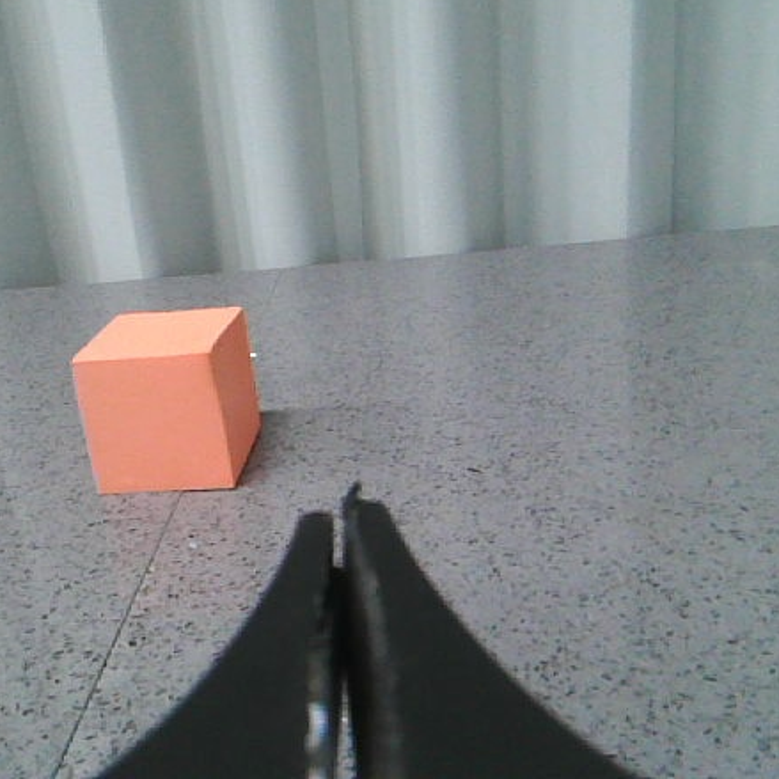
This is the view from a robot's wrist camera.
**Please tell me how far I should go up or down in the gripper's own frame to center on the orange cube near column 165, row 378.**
7.1 centimeters down

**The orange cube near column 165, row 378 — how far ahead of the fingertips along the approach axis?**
22.8 centimeters

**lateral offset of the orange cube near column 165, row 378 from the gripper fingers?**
7.1 centimeters to the left

